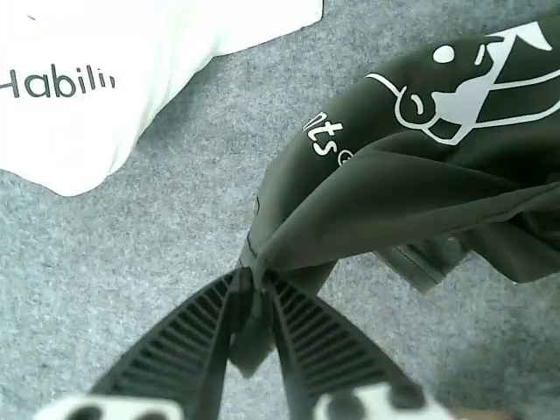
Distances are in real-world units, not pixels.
The segment joining the spot at (326, 62) and the spot at (120, 330) has a length of 0.216 metres.
Comparing how far the spot at (213, 321) and the spot at (66, 341) are from the camera, the farther is the spot at (66, 341).
The distance between the camera and the spot at (31, 385) comes out to 0.291 metres.
The distance from the camera to the spot at (120, 330) is 0.270 metres.
The picture puts the spot at (326, 62) at a depth of 0.222 metres.
The segment joining the spot at (213, 321) and the spot at (31, 385) has a length of 0.267 metres.
The segment joining the spot at (121, 211) and the spot at (66, 341) has a length of 0.106 metres.
